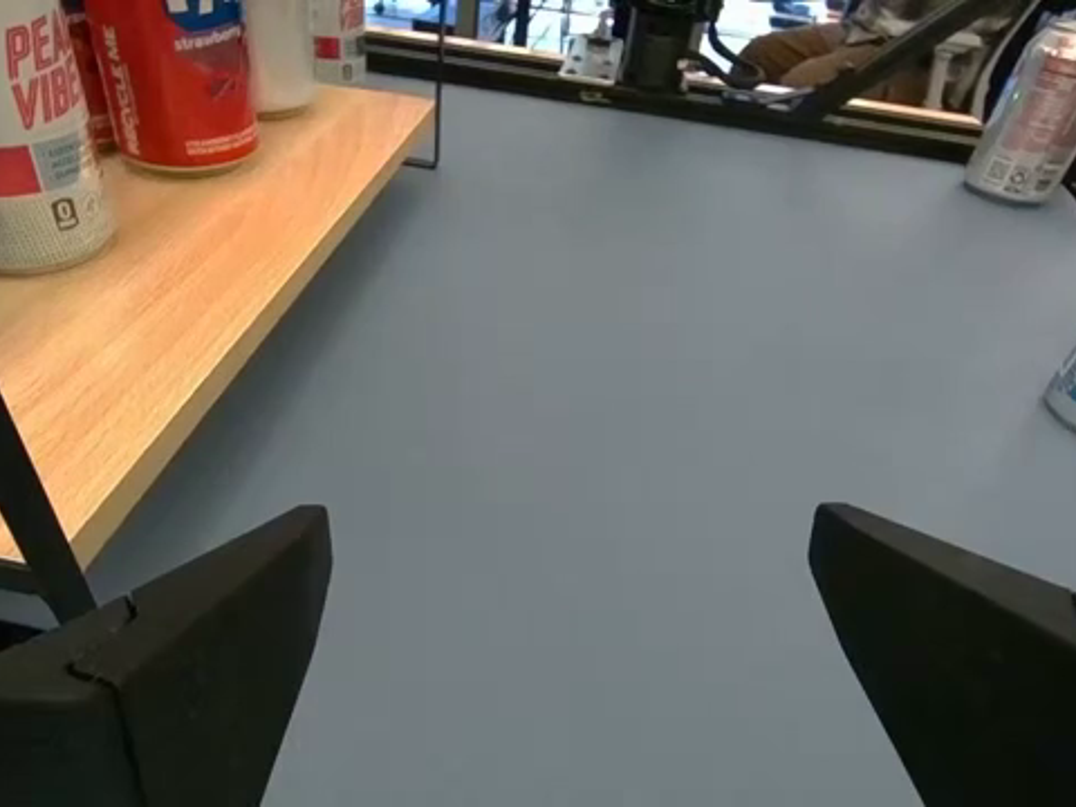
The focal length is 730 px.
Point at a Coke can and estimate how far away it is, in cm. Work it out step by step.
Position in the image: (171, 43)
Edge pixels: (106, 91), (249, 74)
Size in pixels = √((249 - 106)² + (91 - 74)²) = 144 px
True size ≈ 6.5 cm
Depth = focal length × true size / size in pixels = 730 × 6.5 / 144 = 33.0 cm
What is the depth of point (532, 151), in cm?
56.8
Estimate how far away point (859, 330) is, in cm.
40.1
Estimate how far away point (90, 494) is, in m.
0.190
